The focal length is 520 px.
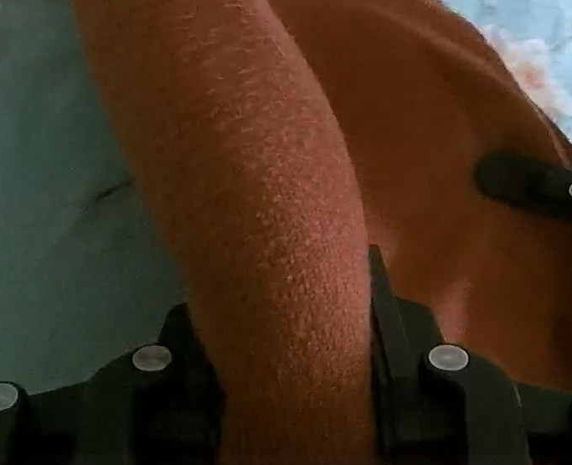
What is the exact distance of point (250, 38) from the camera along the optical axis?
0.352 ft

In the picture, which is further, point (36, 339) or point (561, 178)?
point (561, 178)

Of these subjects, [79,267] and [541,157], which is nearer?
[79,267]

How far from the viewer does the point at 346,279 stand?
3.64 inches

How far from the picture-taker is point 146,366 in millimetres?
85

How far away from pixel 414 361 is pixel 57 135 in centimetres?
15.3

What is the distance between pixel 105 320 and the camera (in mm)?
163

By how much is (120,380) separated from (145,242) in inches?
4.10

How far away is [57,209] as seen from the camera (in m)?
0.17

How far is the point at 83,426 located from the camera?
0.07 metres

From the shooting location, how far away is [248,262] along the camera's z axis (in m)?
0.09

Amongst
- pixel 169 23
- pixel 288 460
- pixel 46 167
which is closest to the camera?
pixel 288 460

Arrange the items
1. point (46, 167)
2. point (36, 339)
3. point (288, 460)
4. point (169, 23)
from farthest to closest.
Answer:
point (46, 167), point (36, 339), point (169, 23), point (288, 460)

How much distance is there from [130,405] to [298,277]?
35 mm

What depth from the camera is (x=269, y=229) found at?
0.09 metres

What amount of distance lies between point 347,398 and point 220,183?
0.144 ft

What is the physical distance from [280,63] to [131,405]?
2.96 inches

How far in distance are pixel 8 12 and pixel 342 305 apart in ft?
0.63

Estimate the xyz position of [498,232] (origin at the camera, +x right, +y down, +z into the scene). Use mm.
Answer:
(83, 2, 191)

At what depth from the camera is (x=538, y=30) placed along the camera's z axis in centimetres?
39.8

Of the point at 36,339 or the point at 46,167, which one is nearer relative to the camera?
the point at 36,339

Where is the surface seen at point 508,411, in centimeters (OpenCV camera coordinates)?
(3.5, 3.1, 7.5)

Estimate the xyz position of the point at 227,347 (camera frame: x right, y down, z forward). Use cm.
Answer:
(-1.0, 2.0, 8.7)
